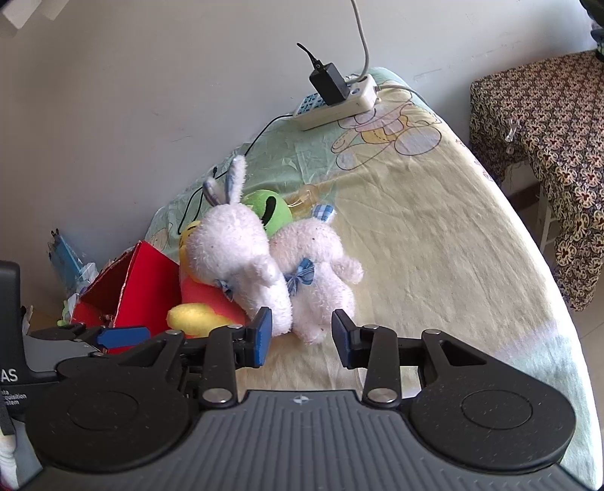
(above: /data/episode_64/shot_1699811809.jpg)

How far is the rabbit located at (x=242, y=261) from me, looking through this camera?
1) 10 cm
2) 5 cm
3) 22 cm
3) 22 cm
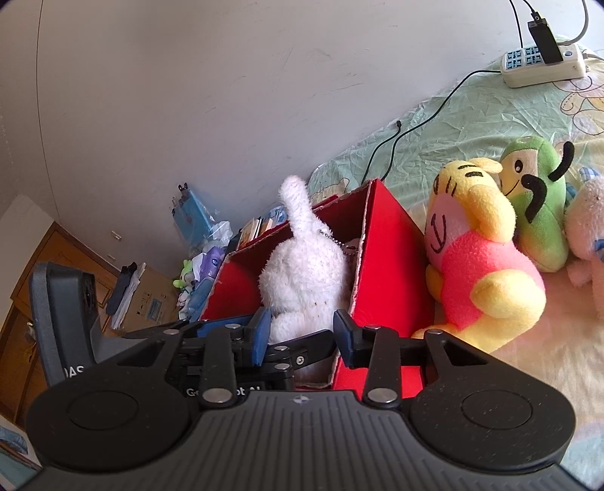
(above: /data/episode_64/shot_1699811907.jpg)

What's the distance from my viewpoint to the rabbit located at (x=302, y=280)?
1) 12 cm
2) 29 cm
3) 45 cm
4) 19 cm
4) 19 cm
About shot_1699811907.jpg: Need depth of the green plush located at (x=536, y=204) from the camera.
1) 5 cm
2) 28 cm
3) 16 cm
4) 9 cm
3) 16 cm
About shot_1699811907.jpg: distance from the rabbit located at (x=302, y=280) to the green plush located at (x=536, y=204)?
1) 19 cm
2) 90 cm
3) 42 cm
1) 19 cm
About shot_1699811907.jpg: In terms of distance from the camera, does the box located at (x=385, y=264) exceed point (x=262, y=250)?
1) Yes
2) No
2) No
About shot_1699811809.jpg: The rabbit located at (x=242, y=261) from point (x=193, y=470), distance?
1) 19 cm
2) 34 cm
1) 19 cm
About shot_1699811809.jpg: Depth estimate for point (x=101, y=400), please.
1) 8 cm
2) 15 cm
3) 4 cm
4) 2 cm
3) 4 cm
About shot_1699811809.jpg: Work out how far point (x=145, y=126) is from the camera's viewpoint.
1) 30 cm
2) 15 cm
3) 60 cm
3) 60 cm
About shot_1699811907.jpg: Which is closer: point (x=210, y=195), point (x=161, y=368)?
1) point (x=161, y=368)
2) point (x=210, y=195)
1) point (x=161, y=368)
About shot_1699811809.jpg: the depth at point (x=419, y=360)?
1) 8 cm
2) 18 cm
1) 8 cm
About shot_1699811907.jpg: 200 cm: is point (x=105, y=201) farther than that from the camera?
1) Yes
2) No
2) No
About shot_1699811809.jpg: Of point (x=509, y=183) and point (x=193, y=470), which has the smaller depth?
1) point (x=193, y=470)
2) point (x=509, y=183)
1) point (x=193, y=470)
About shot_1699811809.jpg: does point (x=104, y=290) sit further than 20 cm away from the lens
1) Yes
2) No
1) Yes
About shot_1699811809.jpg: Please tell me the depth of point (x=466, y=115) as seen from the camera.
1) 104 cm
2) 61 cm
2) 61 cm
